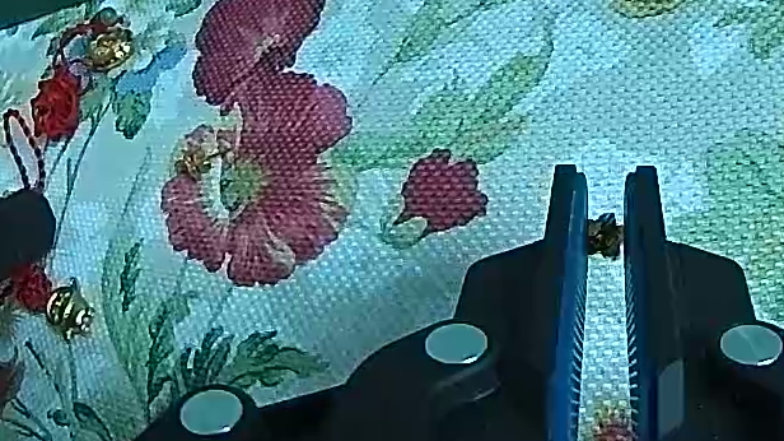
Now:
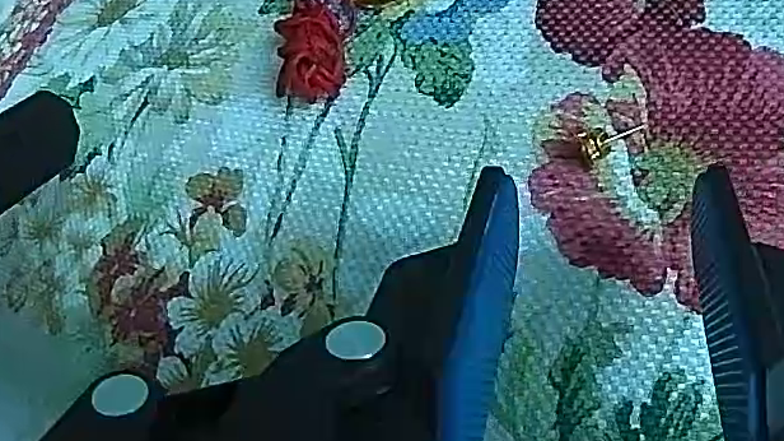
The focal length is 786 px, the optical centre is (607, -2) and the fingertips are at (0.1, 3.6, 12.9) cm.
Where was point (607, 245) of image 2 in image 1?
[196, 235]
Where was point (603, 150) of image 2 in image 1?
[207, 166]
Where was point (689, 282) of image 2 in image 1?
[239, 262]
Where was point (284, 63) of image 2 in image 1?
[37, 112]
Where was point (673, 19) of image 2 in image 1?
[273, 66]
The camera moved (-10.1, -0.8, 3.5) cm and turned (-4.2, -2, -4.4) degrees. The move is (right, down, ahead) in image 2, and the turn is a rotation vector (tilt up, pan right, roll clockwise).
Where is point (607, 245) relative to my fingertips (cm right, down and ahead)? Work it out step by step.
In image 1: (196, 235)
Lens distortion: too large to triangulate
Depth ≈ 14.4 cm
Right of the camera ≈ 0.0 cm
Down from the camera ≈ 4.7 cm
Offset = (right, down, depth) − fingertips = (0.0, 4.7, 14.4) − (0.1, 3.6, 12.9) = (-0.1, 1.1, 1.5) cm
Between the fingers? maybe
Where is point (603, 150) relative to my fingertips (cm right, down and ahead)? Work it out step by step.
In image 1: (207, 166)
Lens distortion: too large to triangulate
Depth ≈ 15.7 cm
Right of the camera = (x − centre x) × depth ÷ focal length = (603 − 607) × 15.7 ÷ 786 = -0.1 cm
Down from the camera = (y − centre y) × depth ÷ focal length = (150 − (-2)) × 15.7 ÷ 786 = 3.0 cm
Offset = (right, down, depth) − fingertips = (-0.1, 3.0, 15.7) − (0.1, 3.6, 12.9) = (-0.2, -0.6, 2.8) cm
Between the fingers? no
